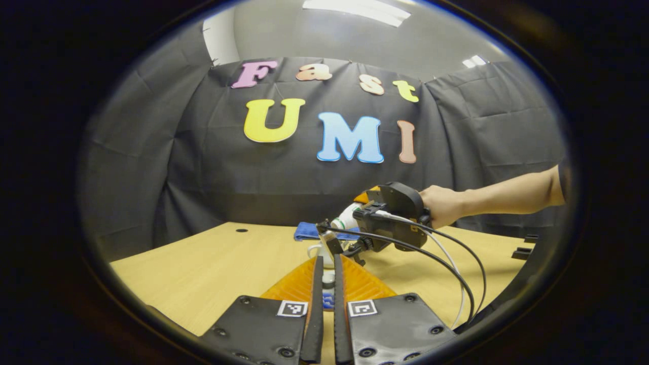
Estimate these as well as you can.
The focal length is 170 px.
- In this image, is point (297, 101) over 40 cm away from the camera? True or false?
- true
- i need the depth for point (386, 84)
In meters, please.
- 0.999 m
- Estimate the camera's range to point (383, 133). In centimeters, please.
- 90.5 cm
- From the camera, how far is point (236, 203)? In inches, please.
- 30.1 in
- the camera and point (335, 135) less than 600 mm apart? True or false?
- false
